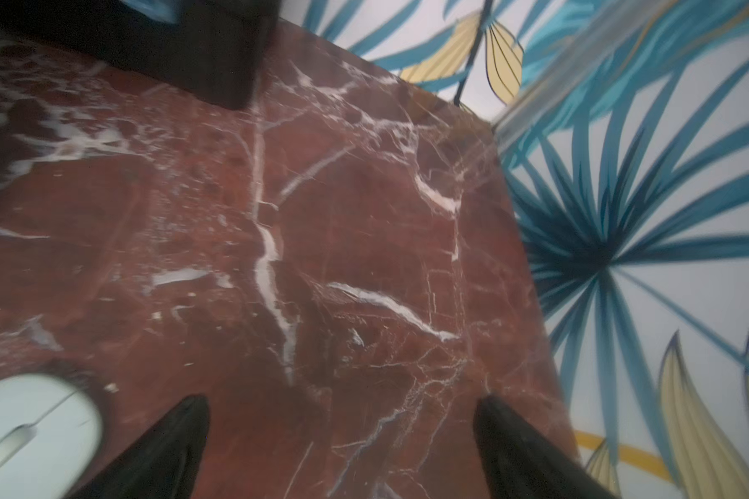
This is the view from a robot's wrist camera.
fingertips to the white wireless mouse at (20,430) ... 15 centimetres
